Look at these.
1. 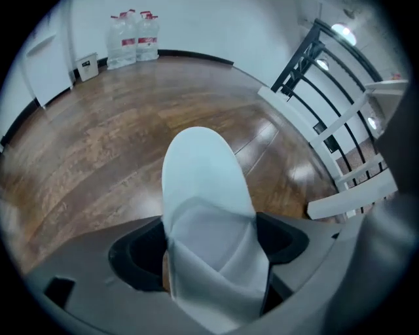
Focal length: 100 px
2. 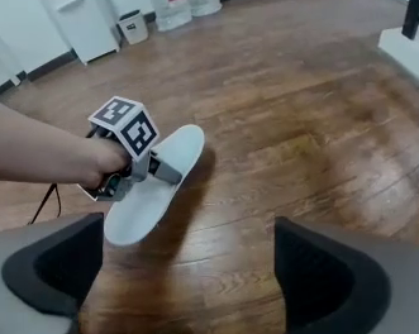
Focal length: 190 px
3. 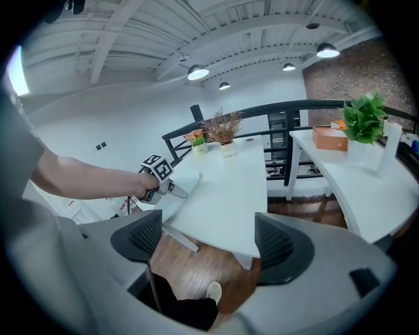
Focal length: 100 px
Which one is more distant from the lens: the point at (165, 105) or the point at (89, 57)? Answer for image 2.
The point at (89, 57).

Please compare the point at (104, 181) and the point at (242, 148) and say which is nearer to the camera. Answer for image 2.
The point at (104, 181).

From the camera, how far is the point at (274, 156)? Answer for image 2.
52.2 centimeters.

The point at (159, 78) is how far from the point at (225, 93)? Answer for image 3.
321.0 centimeters.

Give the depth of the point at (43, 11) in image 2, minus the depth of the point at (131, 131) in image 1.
64.0 centimeters.

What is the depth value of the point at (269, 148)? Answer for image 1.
38.2 centimeters.

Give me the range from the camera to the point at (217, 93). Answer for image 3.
443.4 centimeters.

